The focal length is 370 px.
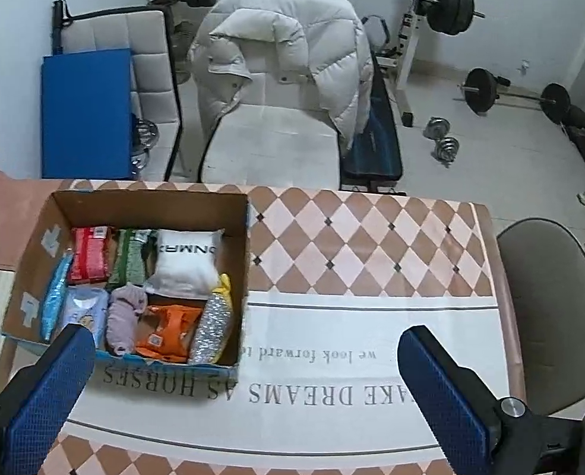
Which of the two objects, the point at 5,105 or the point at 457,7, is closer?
the point at 5,105

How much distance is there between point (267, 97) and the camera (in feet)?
3.94

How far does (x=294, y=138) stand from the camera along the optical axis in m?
1.16

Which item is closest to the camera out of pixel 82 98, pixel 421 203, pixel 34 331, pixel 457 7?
pixel 34 331

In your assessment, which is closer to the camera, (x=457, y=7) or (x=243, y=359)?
(x=243, y=359)

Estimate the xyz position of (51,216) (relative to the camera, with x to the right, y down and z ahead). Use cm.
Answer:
(-39.0, -3.2, 50.0)

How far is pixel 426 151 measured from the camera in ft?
5.90

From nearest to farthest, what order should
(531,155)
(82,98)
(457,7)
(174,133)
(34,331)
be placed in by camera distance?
(34,331)
(82,98)
(174,133)
(457,7)
(531,155)

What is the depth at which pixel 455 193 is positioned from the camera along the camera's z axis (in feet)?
5.46

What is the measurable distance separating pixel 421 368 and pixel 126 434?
1.576 ft

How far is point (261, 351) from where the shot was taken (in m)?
0.51

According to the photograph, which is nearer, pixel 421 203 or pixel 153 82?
pixel 421 203

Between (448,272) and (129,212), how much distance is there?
1.814 feet

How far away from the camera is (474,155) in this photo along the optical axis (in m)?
1.84

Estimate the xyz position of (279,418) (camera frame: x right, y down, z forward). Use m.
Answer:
(-0.012, 0.254, 0.465)

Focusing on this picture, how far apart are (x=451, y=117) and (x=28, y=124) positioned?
214.8 centimetres

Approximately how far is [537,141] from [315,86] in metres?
1.85

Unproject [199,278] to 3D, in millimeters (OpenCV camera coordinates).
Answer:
(-129, 58, 497)

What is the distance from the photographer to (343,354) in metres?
0.52

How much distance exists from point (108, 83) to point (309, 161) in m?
0.67

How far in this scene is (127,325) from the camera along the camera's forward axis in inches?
18.22

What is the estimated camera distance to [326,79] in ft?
3.53

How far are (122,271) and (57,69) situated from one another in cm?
82.4
